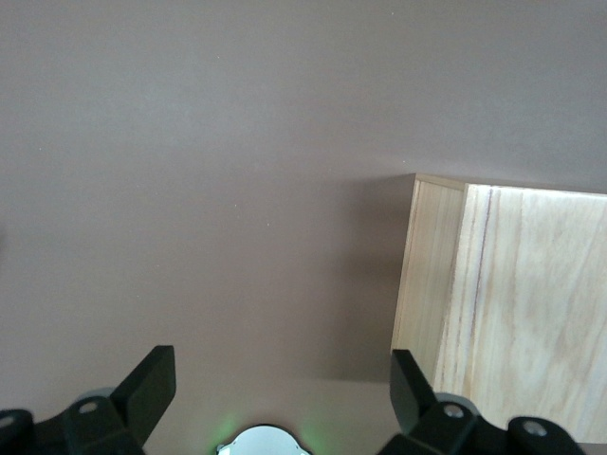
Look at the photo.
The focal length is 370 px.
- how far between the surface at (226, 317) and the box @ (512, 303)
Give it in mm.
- approx 472 mm
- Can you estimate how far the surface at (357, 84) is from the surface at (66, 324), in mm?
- I'd say 680 mm.
